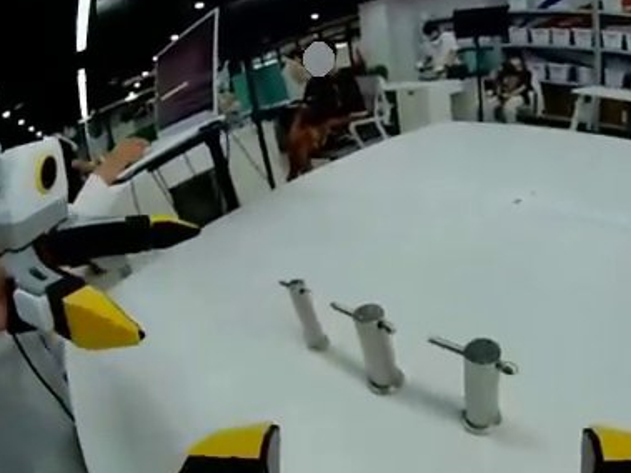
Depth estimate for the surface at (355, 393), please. 23.0 cm
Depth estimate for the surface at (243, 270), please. 45.0 cm
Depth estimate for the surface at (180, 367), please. 30.9 cm
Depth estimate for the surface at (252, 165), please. 221.2 cm
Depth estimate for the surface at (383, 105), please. 351.8 cm
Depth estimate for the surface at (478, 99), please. 352.9 cm
